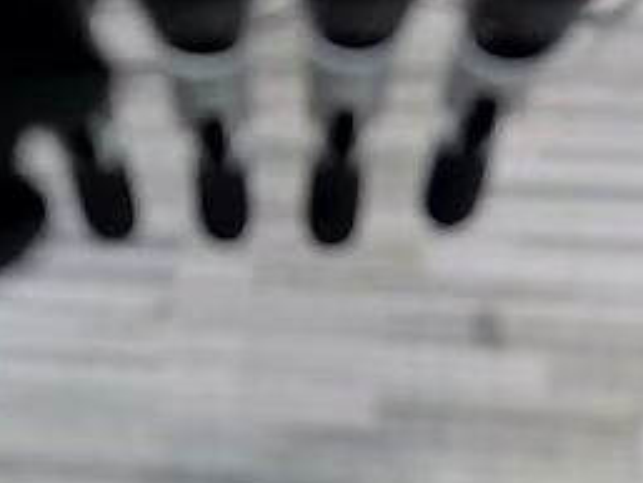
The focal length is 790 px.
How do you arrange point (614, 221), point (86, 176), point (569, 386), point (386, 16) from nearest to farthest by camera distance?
point (386, 16) → point (86, 176) → point (569, 386) → point (614, 221)

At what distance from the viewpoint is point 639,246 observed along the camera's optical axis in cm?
72.3

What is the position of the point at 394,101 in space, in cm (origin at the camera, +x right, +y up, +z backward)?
(7.1, 13.4, -81.4)

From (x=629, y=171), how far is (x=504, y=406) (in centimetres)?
27.1

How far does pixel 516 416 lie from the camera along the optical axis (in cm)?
63.6

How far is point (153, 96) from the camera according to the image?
816mm

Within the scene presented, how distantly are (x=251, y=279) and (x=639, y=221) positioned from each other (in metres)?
0.354

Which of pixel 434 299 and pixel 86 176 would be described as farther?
pixel 434 299

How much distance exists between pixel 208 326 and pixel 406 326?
0.565 ft

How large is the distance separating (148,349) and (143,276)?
2.85 inches

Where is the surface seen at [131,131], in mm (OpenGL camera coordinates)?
(-186, 105, -793)

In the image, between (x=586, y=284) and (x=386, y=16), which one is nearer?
(x=386, y=16)

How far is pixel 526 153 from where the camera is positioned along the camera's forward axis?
2.559ft

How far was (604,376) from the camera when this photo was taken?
2.147 ft

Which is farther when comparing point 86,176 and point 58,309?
point 58,309

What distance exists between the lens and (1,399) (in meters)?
0.645

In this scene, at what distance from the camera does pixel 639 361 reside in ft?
2.170

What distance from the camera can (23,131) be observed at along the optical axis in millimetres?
101

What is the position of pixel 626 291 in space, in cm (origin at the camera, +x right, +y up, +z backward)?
(26.5, -4.5, -69.8)

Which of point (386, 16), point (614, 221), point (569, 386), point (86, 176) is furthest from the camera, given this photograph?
point (614, 221)

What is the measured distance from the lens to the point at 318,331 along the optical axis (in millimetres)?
680

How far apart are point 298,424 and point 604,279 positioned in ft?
0.979

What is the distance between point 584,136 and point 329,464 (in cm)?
40.6
